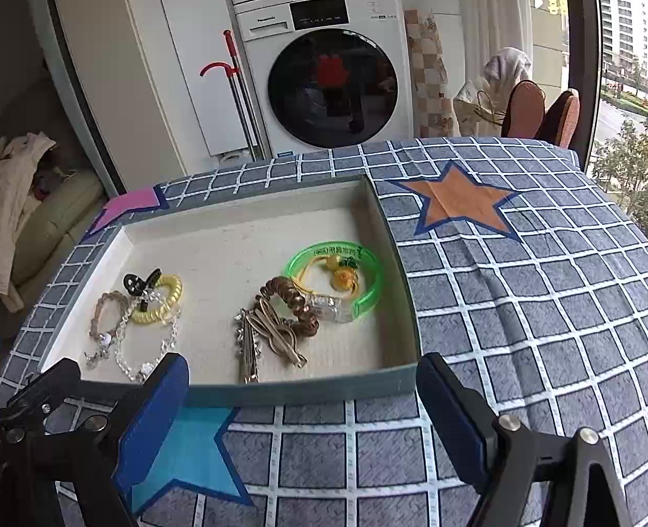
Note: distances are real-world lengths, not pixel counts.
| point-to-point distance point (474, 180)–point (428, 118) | 106.8 centimeters |
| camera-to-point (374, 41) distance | 97.2 centimeters |
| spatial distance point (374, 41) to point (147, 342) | 120.9 centimeters |
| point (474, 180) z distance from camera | 34.3 centimeters |
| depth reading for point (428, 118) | 122.9 centimeters |
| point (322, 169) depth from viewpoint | 40.6 centimeters |
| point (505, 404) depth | 15.8 centimeters |
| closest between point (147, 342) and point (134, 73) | point (147, 342) |
